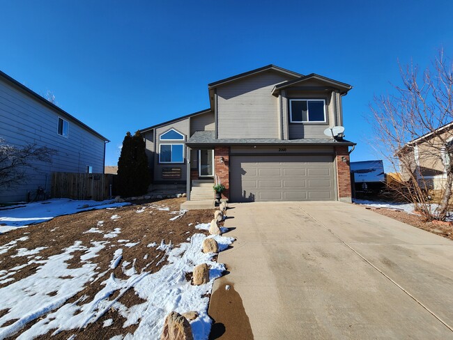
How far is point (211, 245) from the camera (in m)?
3.751
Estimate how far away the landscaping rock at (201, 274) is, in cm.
278.1
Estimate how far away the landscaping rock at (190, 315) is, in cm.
207.2
